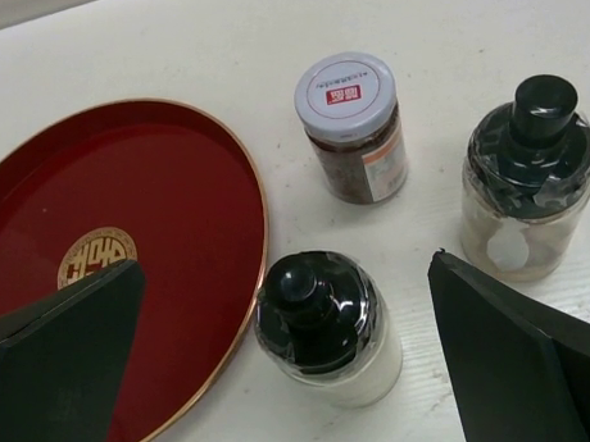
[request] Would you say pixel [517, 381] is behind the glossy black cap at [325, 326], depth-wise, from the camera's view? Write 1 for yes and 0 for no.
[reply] 0
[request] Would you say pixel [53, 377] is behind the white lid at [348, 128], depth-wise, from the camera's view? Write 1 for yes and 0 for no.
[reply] 0
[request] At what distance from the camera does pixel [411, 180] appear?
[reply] approx. 36.8cm
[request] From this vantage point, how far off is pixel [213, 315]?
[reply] approx. 35.6cm
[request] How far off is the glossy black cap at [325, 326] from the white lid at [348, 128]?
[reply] approx. 12.4cm
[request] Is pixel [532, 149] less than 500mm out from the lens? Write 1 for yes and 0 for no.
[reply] 1
